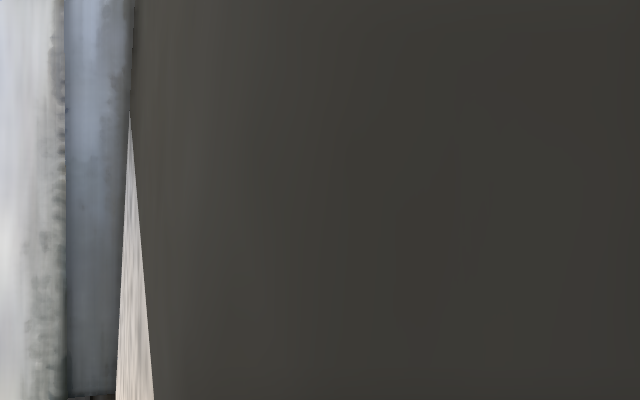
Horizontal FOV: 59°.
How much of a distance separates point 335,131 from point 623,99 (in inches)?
4.08

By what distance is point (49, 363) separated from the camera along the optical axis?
3.597ft

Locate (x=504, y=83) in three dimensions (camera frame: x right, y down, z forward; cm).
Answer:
(3.3, -2.1, 10.2)

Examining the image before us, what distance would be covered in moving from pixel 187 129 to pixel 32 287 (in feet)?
1.484

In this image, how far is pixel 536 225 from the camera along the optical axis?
94mm

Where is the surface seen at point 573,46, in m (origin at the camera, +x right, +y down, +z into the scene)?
(0.039, -0.024, 0.087)

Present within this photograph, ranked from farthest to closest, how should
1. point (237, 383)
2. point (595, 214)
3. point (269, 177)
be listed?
point (237, 383) → point (269, 177) → point (595, 214)

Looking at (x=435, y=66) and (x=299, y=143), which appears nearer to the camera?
(x=435, y=66)

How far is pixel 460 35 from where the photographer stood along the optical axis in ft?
0.378

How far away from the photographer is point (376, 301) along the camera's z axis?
0.483 ft

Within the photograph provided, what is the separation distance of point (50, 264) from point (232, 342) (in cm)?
89.5

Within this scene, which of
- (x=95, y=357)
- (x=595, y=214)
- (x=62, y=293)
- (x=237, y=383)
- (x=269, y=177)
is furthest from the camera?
(x=95, y=357)

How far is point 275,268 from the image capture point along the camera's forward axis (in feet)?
0.758

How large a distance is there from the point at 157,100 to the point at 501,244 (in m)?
0.688

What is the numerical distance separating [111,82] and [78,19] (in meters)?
0.162

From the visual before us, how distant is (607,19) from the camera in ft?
0.268

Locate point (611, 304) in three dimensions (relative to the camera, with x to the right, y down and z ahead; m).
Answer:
(0.041, 0.015, 0.080)

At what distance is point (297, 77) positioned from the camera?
0.690ft

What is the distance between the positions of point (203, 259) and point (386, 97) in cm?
27.1

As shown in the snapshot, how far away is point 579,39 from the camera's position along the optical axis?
0.086m

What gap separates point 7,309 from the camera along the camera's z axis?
22.14 inches

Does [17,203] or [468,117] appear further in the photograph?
[17,203]

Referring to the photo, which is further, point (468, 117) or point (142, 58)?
point (142, 58)
